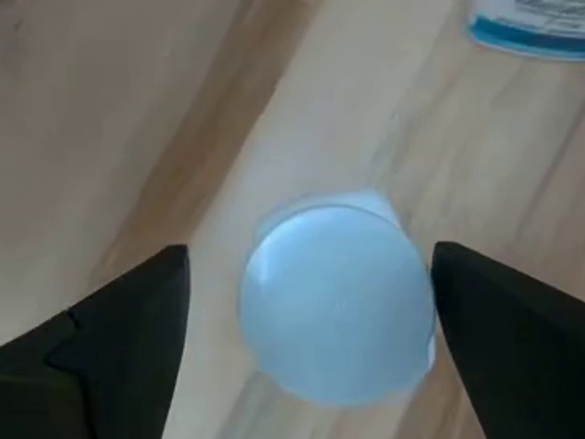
[INFO] the white-capped bottle camera distance (mm): 102
[INFO] L/R offset to the white-capped bottle (mm; positive means right): +5
[INFO] the white-capped bottle up/down offset (gripper frame) (mm; count up as positive): -3
